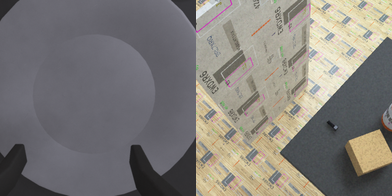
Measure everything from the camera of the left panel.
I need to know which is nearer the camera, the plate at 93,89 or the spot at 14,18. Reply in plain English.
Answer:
The spot at 14,18 is closer to the camera.
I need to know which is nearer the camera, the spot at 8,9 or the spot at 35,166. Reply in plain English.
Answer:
The spot at 8,9 is closer to the camera.
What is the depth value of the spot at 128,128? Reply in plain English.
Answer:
Maybe 230 millimetres.
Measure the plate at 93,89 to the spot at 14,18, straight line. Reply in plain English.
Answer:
Approximately 114 millimetres.
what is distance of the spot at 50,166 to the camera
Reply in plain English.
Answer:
Its depth is about 224 millimetres.
